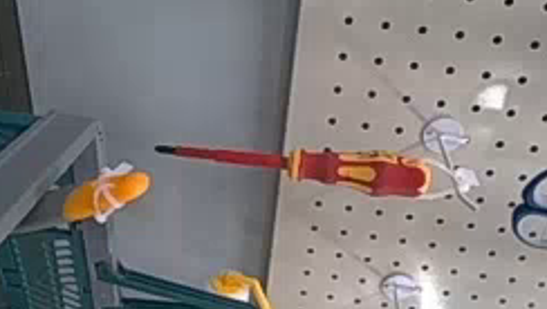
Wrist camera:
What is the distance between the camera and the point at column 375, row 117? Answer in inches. 16.5 in
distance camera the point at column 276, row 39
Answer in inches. 16.8 in
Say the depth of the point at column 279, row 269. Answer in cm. 51.3 cm
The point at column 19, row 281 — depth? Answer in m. 0.374 m
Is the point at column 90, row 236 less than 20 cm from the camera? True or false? false
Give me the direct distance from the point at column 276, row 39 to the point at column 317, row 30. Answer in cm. 4.8 cm
